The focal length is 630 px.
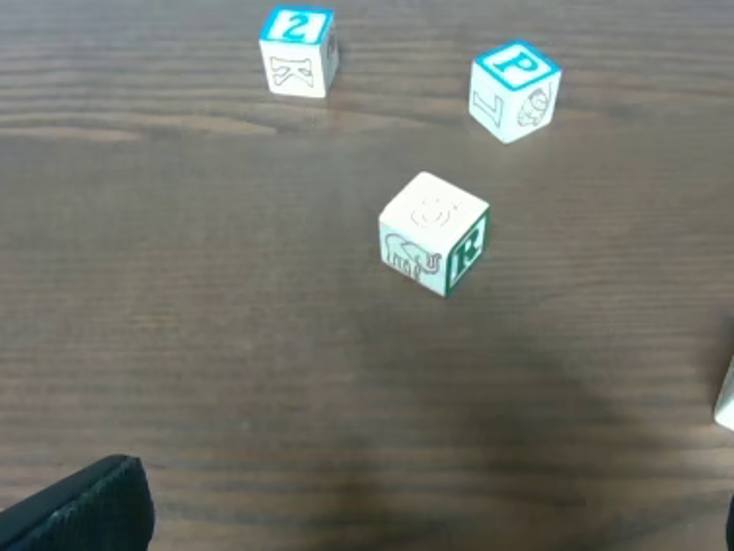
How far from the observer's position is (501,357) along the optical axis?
0.23 m

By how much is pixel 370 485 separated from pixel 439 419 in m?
0.03

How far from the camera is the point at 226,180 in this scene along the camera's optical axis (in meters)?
0.29

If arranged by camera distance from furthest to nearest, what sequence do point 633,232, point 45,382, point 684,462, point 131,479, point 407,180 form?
1. point 407,180
2. point 633,232
3. point 45,382
4. point 684,462
5. point 131,479

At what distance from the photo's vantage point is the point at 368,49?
0.34 meters

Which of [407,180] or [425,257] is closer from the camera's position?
[425,257]

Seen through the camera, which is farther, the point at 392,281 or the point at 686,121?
the point at 686,121

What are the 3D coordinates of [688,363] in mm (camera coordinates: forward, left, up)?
(220, -117, -32)

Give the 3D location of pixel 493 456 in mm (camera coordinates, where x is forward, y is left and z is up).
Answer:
(206, -42, -60)

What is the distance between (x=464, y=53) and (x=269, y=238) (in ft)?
0.50

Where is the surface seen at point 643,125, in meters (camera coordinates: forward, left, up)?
(0.294, -0.135, 0.073)

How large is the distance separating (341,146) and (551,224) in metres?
0.10

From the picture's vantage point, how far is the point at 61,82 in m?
0.33

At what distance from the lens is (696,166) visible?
27.5 cm

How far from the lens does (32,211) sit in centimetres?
28.2

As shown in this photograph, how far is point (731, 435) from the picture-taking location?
0.666 feet

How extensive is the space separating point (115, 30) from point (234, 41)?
67 mm

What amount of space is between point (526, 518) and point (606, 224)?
128mm

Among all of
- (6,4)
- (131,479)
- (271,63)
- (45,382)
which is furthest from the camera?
(6,4)

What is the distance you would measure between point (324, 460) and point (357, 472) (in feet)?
0.04

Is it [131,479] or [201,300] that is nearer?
[131,479]

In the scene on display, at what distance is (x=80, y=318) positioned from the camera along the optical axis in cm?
24.9

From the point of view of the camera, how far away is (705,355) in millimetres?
221
